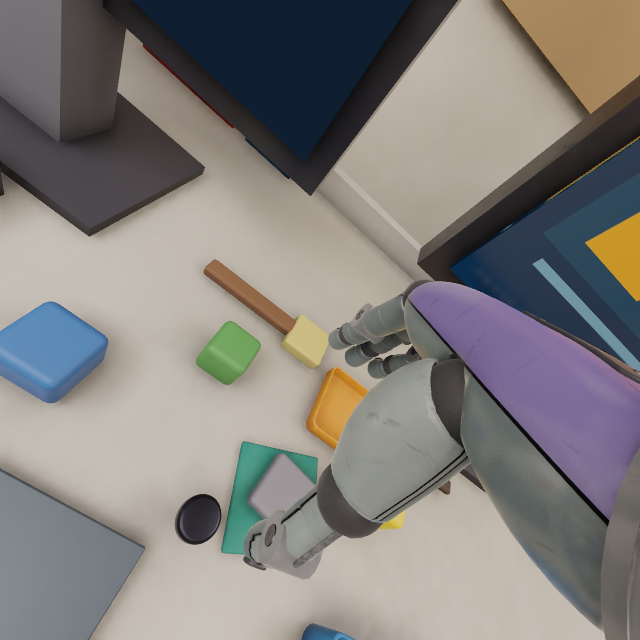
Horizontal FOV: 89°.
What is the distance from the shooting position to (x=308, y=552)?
10.2 cm

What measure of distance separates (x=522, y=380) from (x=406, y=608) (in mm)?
453

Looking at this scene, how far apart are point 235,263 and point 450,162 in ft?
3.265

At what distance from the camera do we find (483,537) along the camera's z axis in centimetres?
49.8

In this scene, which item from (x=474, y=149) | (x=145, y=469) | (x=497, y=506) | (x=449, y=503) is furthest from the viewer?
(x=474, y=149)

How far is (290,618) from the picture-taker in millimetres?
304

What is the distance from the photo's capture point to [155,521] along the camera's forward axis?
0.280m

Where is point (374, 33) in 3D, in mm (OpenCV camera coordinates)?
(42, -218, 246)

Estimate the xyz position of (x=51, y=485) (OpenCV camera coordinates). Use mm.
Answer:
(-212, 130, 254)

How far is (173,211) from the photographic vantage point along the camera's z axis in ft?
1.476

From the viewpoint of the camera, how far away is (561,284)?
379mm

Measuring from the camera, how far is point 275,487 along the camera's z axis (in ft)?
1.089

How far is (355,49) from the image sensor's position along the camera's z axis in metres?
0.256

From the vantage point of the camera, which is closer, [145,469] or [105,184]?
[145,469]

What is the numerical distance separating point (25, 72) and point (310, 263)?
1.329 feet

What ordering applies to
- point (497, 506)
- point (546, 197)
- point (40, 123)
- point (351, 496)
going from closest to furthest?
point (497, 506), point (351, 496), point (546, 197), point (40, 123)

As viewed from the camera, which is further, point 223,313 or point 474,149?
point 474,149

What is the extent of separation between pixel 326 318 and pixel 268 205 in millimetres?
234

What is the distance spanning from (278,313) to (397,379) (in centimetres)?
37.2

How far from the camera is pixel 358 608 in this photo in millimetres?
343

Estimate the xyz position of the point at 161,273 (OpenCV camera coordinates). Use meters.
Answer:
(-0.194, -0.057, 0.395)

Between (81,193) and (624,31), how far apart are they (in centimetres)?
124.1
